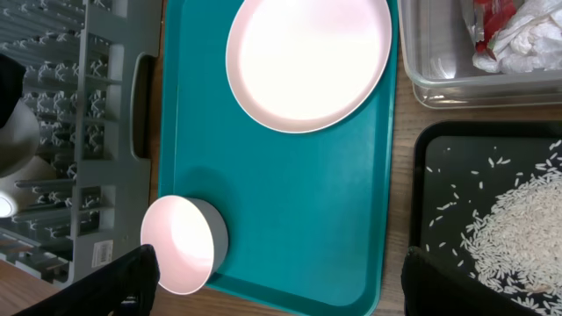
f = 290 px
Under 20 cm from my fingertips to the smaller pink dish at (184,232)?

no

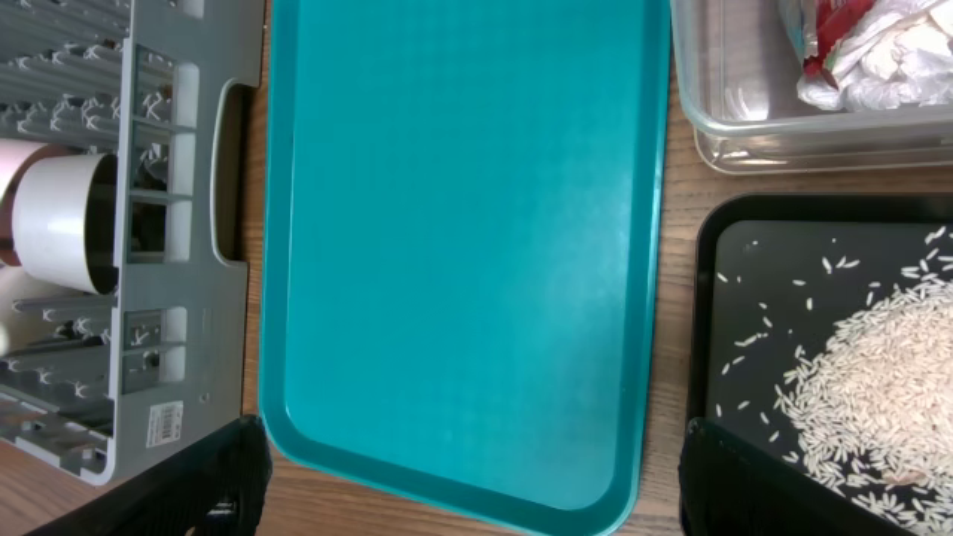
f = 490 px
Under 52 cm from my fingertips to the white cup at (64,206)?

yes

